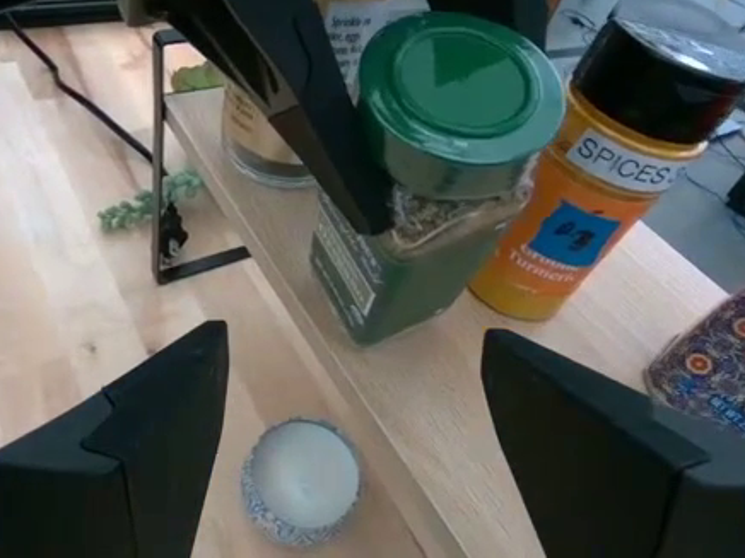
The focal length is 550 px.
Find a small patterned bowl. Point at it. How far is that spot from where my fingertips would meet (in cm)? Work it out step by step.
Where the fingertips would meet: pixel (360, 348), depth ~ 10.9 cm
Small patterned bowl: pixel (303, 468), depth ~ 28.2 cm
Ahead = object depth - fingertip depth = 28.2 - 10.9 = 17.3 cm
Right of the fingertips ~ -1.2 cm
Down from the fingertips ~ 9.1 cm
Straight-line distance = sqrt(ahead**2 + right**2 + down**2) = sqrt(17.3**2 + (-1.2)**2 + 9.1**2) = 19.6 cm
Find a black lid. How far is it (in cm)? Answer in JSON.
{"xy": [657, 77], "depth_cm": 15.0}
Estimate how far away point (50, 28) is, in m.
0.560
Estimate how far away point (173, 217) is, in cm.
39.9
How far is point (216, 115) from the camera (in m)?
0.270
